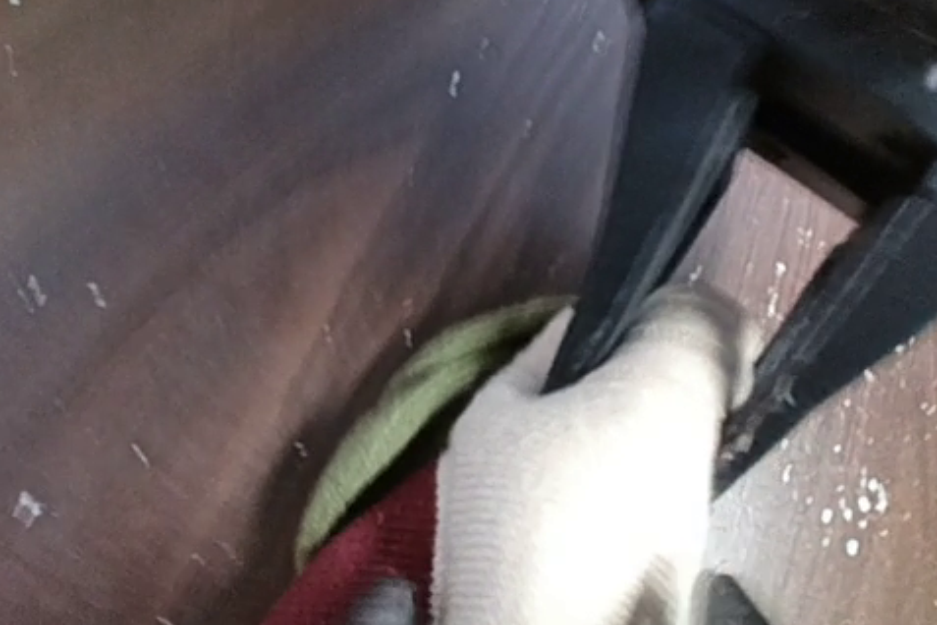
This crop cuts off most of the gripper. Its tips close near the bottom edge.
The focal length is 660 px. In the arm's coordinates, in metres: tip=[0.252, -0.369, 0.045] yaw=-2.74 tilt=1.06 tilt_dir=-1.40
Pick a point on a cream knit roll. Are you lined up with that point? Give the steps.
Cream knit roll: pixel (572, 506)
Where the gripper would land if lowered vertically: (558, 605)
Gap right in the image ≈ 0.000 m
Gap up in the image ≈ 0.014 m
Image right, in the arm's axes = (cos(yaw), sin(yaw)) = (cos(-2.74), sin(-2.74)) = (-0.920, -0.391)
Image up, in the arm's axes = (-sin(yaw), cos(yaw)) = (0.391, -0.920)
Move = gap right * image right + gap up * image up = 0.000 * (-0.920, -0.391) + 0.014 * (0.391, -0.920) = (0.005, -0.013) m
New position = tip + move = (0.252, -0.369) + (0.005, -0.013) = (0.257, -0.382) m
Length of the move = sqrt(0.005^2 + (-0.013)^2) = 0.014 m
Lined up (within 0.02 m)? 0.014 < 0.02, so yes
